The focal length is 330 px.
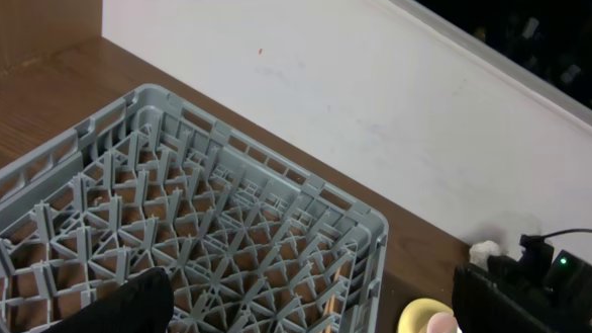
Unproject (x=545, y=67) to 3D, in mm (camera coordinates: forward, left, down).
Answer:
(592, -467, -186)

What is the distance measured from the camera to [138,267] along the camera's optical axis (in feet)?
1.501

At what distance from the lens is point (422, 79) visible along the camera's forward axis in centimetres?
59.0

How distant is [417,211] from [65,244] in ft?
2.211

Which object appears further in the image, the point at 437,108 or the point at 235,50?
the point at 235,50

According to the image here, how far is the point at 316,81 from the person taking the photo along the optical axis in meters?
0.656

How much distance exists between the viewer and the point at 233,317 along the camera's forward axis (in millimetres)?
460

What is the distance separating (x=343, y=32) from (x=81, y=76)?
0.521 m

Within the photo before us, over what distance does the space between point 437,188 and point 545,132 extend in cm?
22.5

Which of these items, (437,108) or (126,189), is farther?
(437,108)

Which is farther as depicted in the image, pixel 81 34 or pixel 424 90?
pixel 81 34

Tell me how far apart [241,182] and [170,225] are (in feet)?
0.500

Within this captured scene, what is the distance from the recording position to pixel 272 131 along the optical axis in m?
0.758

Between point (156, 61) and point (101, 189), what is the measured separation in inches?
14.23

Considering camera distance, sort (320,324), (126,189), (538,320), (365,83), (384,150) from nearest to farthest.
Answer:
(538,320)
(320,324)
(126,189)
(365,83)
(384,150)

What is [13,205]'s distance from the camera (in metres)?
0.417

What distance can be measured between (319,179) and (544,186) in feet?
1.497

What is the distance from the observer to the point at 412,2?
0.552 metres

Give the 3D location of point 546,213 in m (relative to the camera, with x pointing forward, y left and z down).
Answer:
(0.664, -0.526, 0.098)

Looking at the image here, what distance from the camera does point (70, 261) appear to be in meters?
0.427

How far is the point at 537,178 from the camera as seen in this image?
2.060ft

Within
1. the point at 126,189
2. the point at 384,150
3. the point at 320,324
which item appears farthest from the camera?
the point at 384,150

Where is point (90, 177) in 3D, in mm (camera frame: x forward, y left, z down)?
(513, 316, 17)
